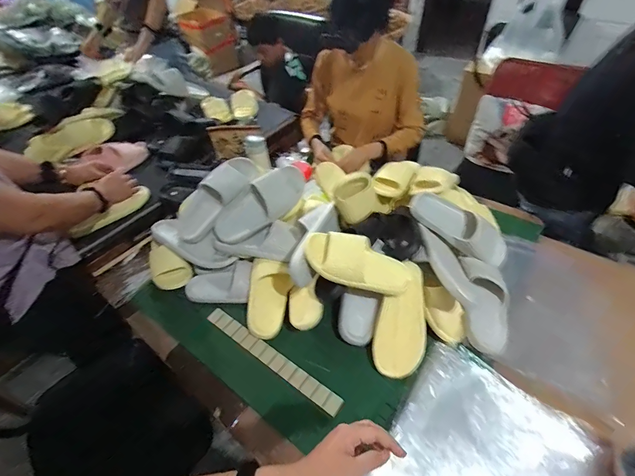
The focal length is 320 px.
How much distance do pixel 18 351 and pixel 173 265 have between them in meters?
0.69

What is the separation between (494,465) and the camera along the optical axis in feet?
1.82

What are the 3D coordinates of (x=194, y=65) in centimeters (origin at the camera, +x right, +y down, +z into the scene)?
(-83.1, -116.4, 213.8)

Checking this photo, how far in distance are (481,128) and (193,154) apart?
1254 millimetres

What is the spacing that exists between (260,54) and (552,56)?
159.9cm

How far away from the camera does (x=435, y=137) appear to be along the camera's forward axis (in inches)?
84.75

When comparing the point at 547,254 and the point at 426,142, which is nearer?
the point at 547,254

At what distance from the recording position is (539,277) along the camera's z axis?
36.56 inches

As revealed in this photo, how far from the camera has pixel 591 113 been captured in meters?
0.77

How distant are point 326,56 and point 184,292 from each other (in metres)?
0.88

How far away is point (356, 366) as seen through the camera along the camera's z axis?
702 mm

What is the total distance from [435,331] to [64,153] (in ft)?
4.12

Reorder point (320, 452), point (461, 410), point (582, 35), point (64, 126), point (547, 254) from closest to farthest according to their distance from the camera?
point (320, 452) → point (461, 410) → point (547, 254) → point (64, 126) → point (582, 35)

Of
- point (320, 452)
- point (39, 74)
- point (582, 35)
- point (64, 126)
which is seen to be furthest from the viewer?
point (582, 35)

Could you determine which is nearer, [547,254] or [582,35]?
[547,254]

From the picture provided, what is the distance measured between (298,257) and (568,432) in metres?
0.59

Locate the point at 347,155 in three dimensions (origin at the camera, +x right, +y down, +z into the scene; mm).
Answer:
(105, -287, 1099)

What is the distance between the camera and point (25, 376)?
4.522 feet

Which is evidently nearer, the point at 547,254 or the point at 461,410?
the point at 461,410

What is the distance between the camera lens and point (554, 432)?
0.58 meters

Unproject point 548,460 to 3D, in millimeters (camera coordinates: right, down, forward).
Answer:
(403, 389, 552)

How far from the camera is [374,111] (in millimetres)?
1137

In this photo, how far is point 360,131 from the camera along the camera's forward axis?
120.0 cm
